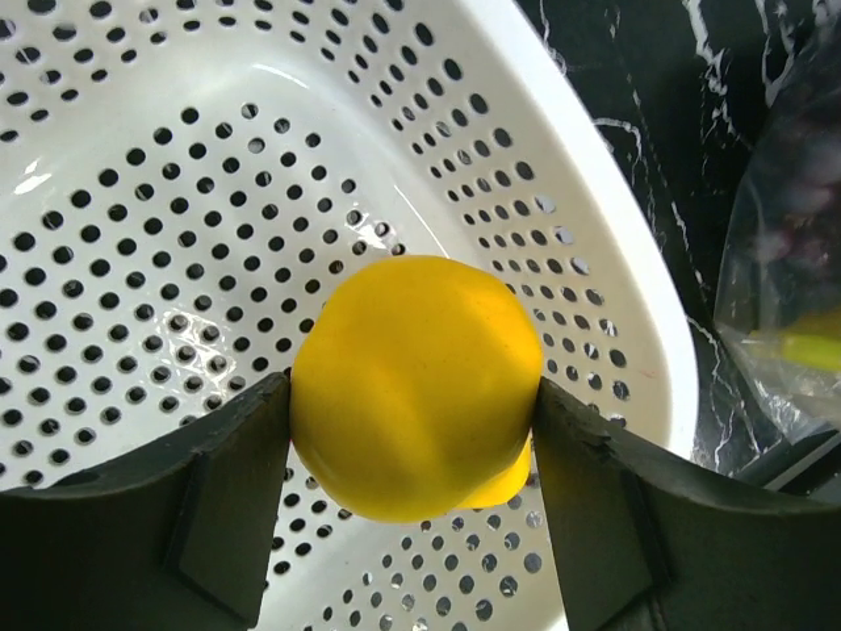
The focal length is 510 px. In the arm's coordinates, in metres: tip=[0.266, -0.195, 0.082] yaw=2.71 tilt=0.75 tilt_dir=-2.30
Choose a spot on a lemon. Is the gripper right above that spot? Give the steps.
Lemon: pixel (414, 380)
Going straight down, the gripper lands at: (415, 386)
Gap right in the picture ≈ -0.007 m
Gap up in the picture ≈ 0.008 m
Picture right, in the arm's axes = (cos(yaw), sin(yaw)) = (cos(2.71), sin(2.71)) = (-0.908, 0.418)
Picture up, in the arm's axes = (-sin(yaw), cos(yaw)) = (-0.418, -0.908)
Move = gap right × picture right + gap up × picture up = -0.007 × (-0.908, 0.418) + 0.008 × (-0.418, -0.908) = (0.003, -0.010) m
Target = tip + move = (0.266, -0.195) + (0.003, -0.010) = (0.269, -0.205) m
Distance to move = √(0.003² + (-0.010)²) = 0.010 m
Lined up (within 0.02 m)? 0.010 < 0.02, so yes
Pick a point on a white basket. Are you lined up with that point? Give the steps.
White basket: pixel (565, 224)
Going straight down, the gripper lands at: (415, 386)
Gap right in the picture ≈ 0.043 m
Gap up in the picture ≈ 0.047 m
Picture right, in the arm's axes = (cos(yaw), sin(yaw)) = (cos(2.71), sin(2.71)) = (-0.908, 0.418)
Picture up, in the arm's axes = (-sin(yaw), cos(yaw)) = (-0.418, -0.908)
Move = gap right × picture right + gap up × picture up = 0.043 × (-0.908, 0.418) + 0.047 × (-0.418, -0.908) = (-0.059, -0.025) m
Target = tip + move = (0.266, -0.195) + (-0.059, -0.025) = (0.207, -0.220) m
Distance to move = √((-0.059)² + (-0.025)²) = 0.064 m
Lined up (within 0.02 m)? 0.064 ≥ 0.02, so no
